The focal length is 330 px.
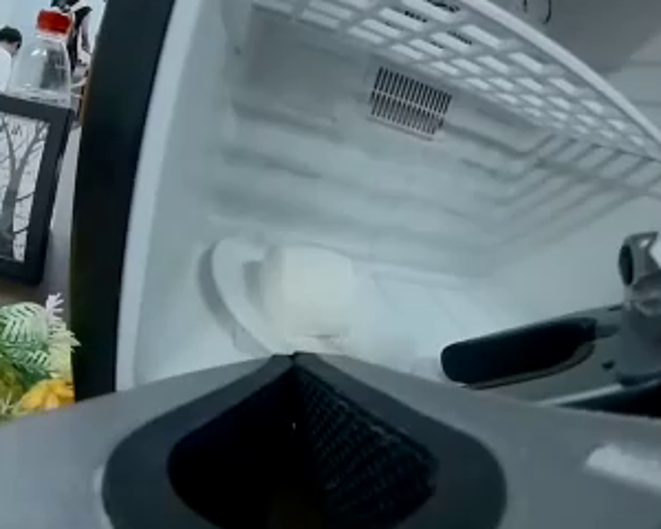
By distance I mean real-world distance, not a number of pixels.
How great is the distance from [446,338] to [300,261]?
146mm

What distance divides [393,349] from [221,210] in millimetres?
201

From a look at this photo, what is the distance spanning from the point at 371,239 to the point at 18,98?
0.371m

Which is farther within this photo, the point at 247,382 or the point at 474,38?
the point at 474,38

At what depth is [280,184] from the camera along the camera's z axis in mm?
313

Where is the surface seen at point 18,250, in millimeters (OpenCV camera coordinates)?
(-262, 1, 216)

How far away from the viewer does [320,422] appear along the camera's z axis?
0.101 metres

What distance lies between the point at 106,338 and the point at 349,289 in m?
0.143

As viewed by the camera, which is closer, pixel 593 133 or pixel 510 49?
pixel 510 49

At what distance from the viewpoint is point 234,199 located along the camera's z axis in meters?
0.309

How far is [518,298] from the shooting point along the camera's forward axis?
36.4 centimetres

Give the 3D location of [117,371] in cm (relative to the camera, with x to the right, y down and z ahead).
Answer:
(-9.1, 5.0, 13.0)

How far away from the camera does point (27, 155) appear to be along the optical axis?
0.203m

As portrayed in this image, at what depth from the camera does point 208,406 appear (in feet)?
0.265

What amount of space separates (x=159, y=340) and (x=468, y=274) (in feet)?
1.197

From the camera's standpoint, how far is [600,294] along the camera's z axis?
10.90 inches

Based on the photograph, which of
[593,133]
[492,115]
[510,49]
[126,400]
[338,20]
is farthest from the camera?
[492,115]

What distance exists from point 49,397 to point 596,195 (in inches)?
17.54

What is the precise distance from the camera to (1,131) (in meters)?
0.188

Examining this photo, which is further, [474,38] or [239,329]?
[239,329]

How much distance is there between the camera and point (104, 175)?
9.0 cm

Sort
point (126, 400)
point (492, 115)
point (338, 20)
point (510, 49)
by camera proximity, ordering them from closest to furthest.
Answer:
point (126, 400), point (510, 49), point (338, 20), point (492, 115)

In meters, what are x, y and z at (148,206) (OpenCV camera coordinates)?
(-0.060, -0.018, 0.099)
